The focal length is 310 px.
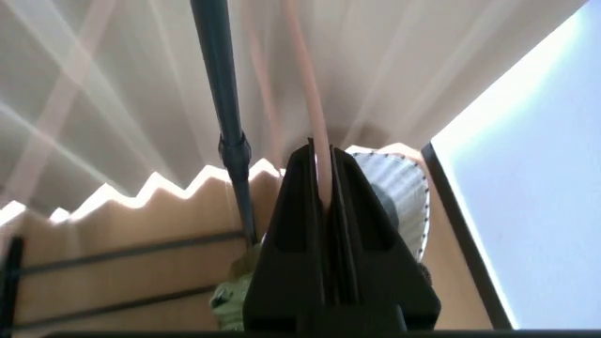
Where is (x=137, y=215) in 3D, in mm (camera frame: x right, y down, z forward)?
(-510, 146, 966)

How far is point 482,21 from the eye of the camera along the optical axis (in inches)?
25.88

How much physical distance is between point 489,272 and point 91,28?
122.8cm

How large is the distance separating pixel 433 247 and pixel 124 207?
1.05 meters

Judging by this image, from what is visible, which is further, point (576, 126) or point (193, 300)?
point (193, 300)

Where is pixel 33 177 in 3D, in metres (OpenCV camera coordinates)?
(-0.660, 0.021, 0.753)

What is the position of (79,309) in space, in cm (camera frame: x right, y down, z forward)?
(-62.5, 39.9, 86.3)

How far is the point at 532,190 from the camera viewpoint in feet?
2.68

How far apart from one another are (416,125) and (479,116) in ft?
0.69

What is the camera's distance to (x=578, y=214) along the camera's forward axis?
724mm

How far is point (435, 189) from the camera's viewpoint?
1.17 meters

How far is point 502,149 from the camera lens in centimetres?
87.7

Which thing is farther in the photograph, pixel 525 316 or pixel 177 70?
pixel 525 316

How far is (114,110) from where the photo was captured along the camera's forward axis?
0.65 m

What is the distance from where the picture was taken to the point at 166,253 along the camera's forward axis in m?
0.95

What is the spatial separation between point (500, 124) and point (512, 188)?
0.19m

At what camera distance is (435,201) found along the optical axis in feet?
3.76

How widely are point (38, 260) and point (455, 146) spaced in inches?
53.07

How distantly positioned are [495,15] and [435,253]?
76.6cm

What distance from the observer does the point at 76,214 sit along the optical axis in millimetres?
933
